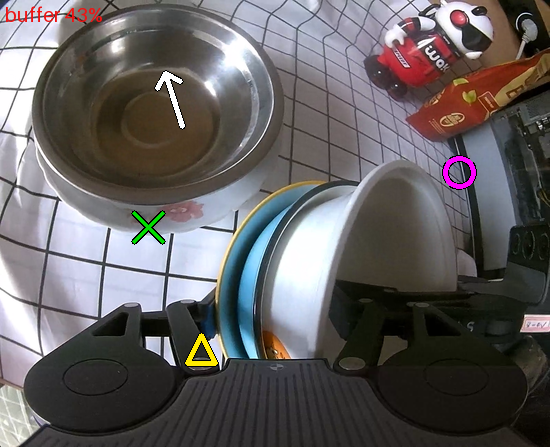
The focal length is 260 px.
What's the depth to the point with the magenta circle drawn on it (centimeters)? Approximately 47.4 cm
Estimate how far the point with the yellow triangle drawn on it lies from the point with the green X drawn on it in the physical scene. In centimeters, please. Approximately 8.5 cm
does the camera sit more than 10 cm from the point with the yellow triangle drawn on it No
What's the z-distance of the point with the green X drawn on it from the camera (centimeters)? Approximately 12.7 cm
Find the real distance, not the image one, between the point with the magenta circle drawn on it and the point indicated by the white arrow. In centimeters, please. Approximately 59.8 cm
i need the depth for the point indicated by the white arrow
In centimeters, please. Approximately 17.4 cm
